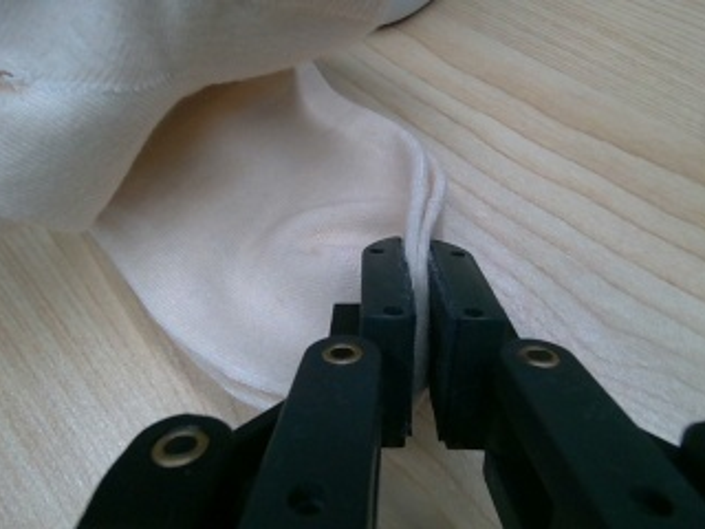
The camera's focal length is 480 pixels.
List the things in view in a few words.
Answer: Black gripper, pale cloth, wooden surface
Which of the cloth at (272, 254) and the point at (144, 84) is at the greater distance from the camera? Reply in plain English.
Answer: Of the cloth at (272, 254) and the point at (144, 84), the one farther from the camera is the cloth at (272, 254).
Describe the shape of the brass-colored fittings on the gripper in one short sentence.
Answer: They are round rings with a hole in the middle.
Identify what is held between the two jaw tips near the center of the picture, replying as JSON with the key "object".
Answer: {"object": "pale fabric"}
what depth is the point at (23, 395) at
Roughly is fine. Reply in plain English.
Answer: In this image, the depth of the point at (23, 395) is roughly 4 inches.
What is the depth value of the point at (144, 82)? Roughly is fine. Reply in plain English.
Answer: The depth at the point at (144, 82) is 4 inches.
Length of the straight line joining the cloth at (272, 254) and the point at (230, 95)? Roughly is fine. Reply in plain English.
Answer: As the crow flies, the cloth at (272, 254) to the point at (230, 95) is 2 inches.
